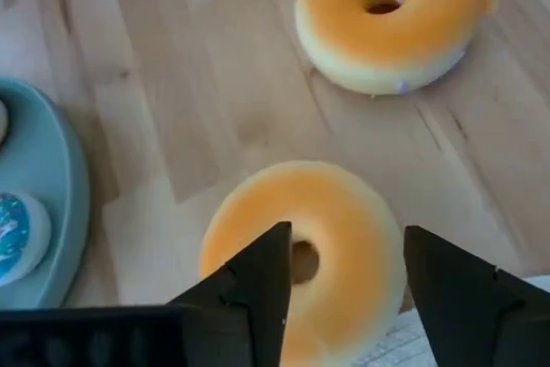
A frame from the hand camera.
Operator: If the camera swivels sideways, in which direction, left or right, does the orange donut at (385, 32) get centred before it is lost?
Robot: right
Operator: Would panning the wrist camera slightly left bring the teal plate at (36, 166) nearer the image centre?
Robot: yes
